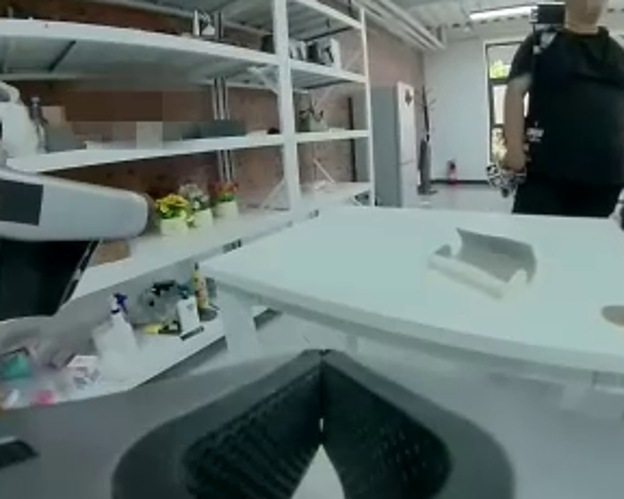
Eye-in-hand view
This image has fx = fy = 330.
Input: For this image, is the spot at pixel <551, 103> less than 0.5 metres away from the camera?
Output: no
Input: What depth would a depth sensor at the camera report for the spot at pixel <165, 218>?
Output: approximately 1.44 metres
Input: The spot at pixel <128, 81> farther than the spot at pixel <601, 176> by?
Output: approximately 0.58 metres
